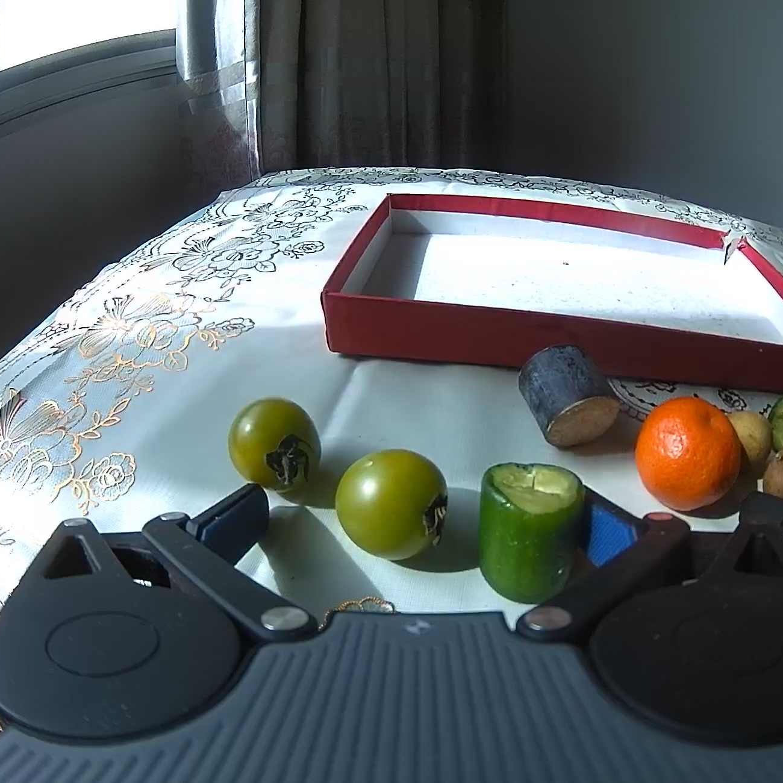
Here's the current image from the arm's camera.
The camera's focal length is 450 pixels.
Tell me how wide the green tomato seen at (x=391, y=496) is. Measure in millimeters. Probably around 33 mm.
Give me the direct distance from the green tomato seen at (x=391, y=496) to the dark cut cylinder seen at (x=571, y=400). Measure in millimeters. Best guess: 76 mm.
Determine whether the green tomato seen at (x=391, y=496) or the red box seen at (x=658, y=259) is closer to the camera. The green tomato, by the look of it.
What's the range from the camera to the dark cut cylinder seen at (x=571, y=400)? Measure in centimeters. Roughly 15.7 cm from the viewpoint.
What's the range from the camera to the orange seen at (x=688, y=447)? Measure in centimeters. It's about 13.3 cm away.
